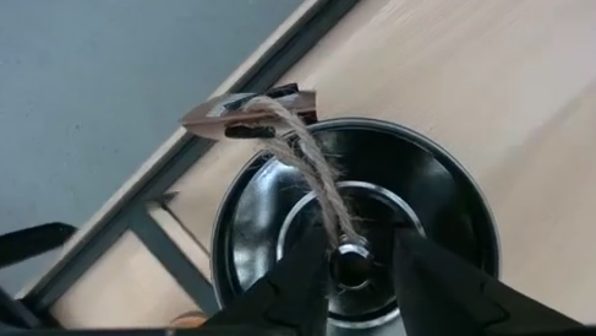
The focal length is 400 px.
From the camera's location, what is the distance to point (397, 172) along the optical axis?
0.107 metres

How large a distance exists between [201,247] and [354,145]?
0.358 feet

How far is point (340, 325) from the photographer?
0.102m

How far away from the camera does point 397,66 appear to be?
0.174 m

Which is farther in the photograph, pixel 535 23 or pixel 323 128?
pixel 535 23

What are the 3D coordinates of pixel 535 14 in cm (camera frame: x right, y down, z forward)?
(10.3, -6.6, 16.4)

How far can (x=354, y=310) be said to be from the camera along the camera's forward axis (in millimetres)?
101

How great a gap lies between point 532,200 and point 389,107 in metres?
0.077

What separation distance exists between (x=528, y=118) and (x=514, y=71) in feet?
0.070

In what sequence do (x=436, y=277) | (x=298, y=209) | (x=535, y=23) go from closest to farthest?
(x=436, y=277) < (x=298, y=209) < (x=535, y=23)

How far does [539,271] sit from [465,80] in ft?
0.309

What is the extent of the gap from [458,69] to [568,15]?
51 mm

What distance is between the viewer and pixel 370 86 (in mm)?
176

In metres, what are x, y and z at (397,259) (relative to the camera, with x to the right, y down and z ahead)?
(0.025, 0.023, 0.098)

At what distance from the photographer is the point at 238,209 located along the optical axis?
0.365ft

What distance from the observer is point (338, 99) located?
7.04 inches

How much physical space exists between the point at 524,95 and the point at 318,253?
0.134 meters

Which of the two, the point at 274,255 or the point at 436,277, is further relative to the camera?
the point at 274,255

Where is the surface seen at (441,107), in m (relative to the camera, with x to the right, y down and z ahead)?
(0.064, -0.027, 0.173)

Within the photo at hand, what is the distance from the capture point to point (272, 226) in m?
0.109

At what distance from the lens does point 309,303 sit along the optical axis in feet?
0.222

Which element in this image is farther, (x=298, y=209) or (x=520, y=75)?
(x=520, y=75)

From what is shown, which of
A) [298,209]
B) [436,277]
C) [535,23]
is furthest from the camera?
[535,23]
